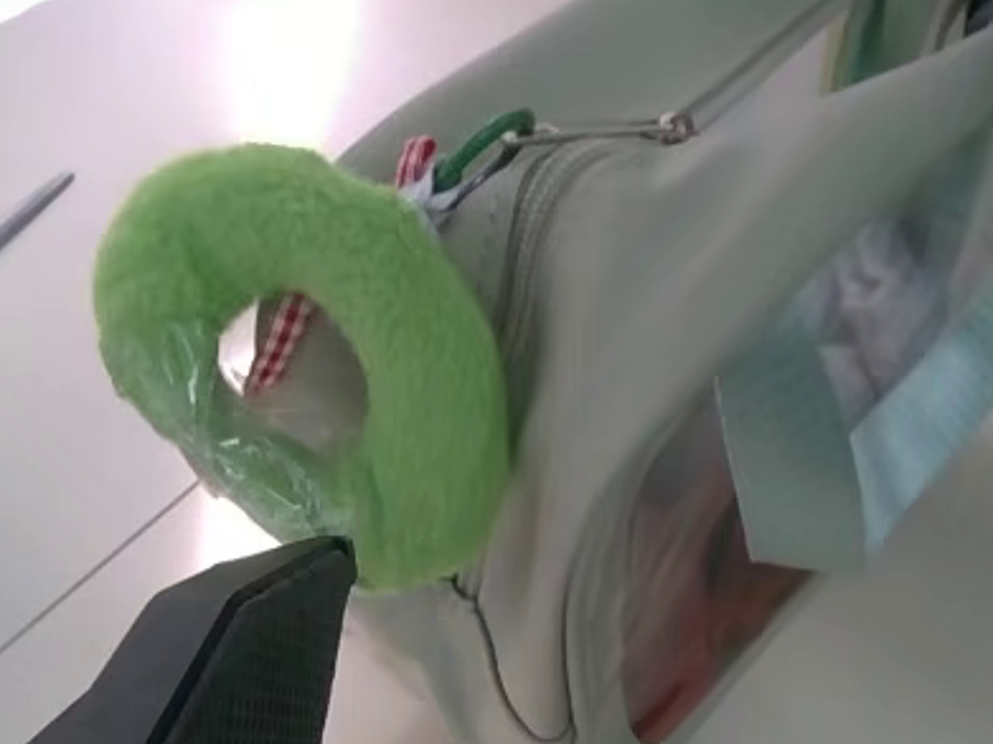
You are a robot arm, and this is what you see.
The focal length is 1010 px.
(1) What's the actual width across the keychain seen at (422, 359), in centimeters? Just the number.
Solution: 8.0
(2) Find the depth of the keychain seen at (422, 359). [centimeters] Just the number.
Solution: 16.3
